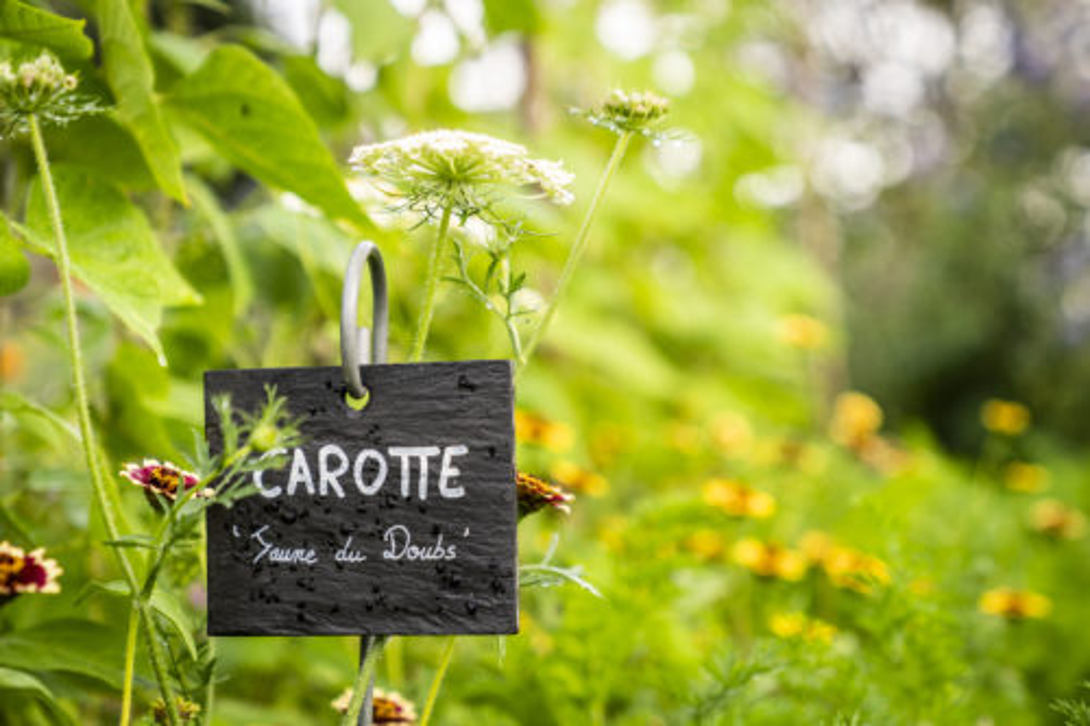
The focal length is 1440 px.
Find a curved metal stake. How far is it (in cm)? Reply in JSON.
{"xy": [349, 317], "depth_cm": 49.7}
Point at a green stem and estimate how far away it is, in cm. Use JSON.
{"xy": [578, 243], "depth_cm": 51.8}
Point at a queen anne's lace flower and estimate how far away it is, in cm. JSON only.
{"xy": [458, 173], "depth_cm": 49.8}
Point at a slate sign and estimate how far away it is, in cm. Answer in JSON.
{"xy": [373, 506], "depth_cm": 50.4}
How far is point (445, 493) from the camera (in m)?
0.500
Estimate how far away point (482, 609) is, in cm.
49.3
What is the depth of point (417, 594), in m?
0.497
